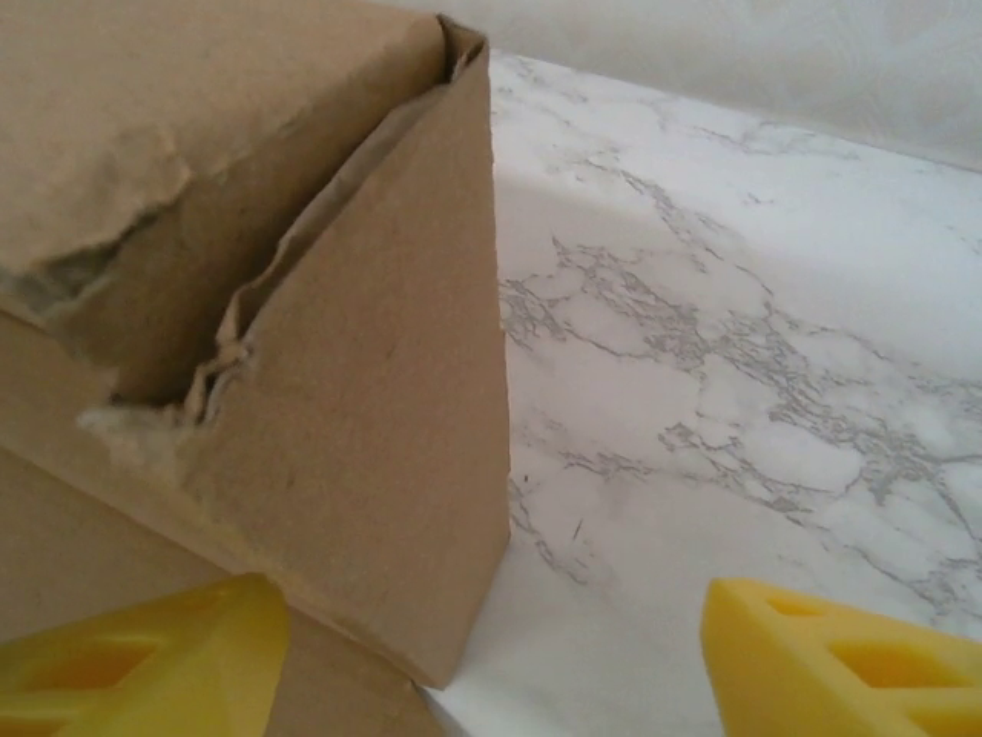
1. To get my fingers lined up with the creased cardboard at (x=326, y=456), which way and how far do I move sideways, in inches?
Looks like 0.7 inches to the left.
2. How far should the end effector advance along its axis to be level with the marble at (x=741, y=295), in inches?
6.7 inches forward.
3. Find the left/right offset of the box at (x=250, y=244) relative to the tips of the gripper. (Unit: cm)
Looks like 1.9 centimetres to the left.
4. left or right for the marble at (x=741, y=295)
Right, judging by the image.
